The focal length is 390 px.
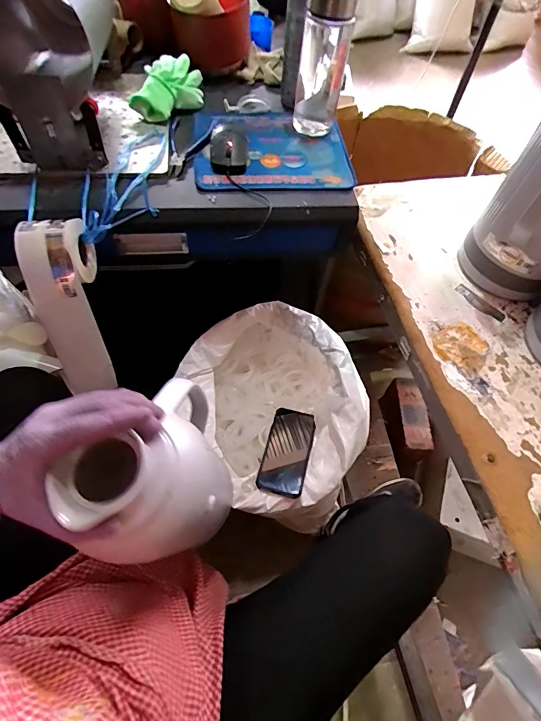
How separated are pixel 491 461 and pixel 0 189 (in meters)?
0.748

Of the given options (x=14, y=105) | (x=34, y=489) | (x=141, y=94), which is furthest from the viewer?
(x=141, y=94)

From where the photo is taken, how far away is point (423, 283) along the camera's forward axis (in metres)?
0.620

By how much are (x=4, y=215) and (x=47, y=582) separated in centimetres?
48.5

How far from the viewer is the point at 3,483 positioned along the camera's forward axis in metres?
0.295

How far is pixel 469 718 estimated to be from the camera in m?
0.554

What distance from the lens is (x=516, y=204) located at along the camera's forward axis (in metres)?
0.530

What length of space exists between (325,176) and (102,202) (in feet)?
1.111

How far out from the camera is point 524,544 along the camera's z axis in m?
0.427

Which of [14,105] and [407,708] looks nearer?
[14,105]

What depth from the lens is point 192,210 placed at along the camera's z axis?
0.572 m

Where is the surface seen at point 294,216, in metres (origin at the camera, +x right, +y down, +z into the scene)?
(0.036, -0.217, 0.586)

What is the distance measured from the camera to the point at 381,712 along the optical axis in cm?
78.1

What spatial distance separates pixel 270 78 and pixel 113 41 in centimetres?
27.1

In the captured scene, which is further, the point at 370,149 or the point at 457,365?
the point at 370,149

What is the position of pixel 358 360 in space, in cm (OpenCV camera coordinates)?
(29.6, 0.1, 130.3)

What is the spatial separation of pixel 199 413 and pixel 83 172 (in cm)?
39.7

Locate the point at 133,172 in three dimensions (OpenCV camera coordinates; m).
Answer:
(-0.205, -0.282, 0.581)

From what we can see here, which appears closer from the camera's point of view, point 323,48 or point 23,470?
point 23,470

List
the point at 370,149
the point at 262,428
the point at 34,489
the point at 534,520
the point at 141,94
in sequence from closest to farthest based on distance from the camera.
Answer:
the point at 34,489 → the point at 534,520 → the point at 141,94 → the point at 262,428 → the point at 370,149

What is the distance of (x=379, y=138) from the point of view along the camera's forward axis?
123.4cm

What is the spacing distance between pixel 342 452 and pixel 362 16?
102.38 inches

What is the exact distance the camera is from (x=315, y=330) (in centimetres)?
75.4
